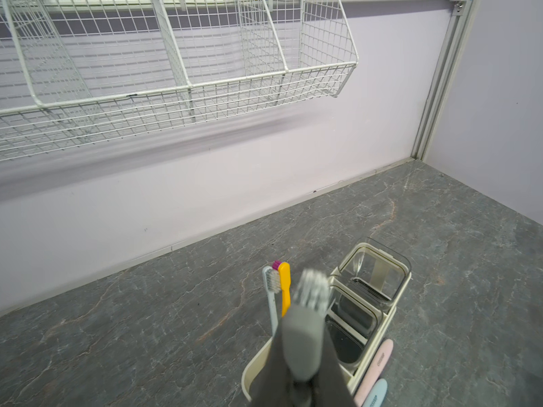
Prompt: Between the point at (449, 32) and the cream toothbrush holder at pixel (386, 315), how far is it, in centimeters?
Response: approx 67.0 centimeters

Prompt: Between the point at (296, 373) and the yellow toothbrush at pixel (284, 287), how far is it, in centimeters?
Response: approx 15.3 centimeters

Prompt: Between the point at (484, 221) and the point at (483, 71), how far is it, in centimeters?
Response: approx 34.5 centimeters

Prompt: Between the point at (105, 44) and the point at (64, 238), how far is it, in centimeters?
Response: approx 30.7 centimeters

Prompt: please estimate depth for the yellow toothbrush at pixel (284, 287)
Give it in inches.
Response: 8.4 inches or so.

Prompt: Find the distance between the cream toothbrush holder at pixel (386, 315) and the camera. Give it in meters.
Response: Depth: 0.247 meters.

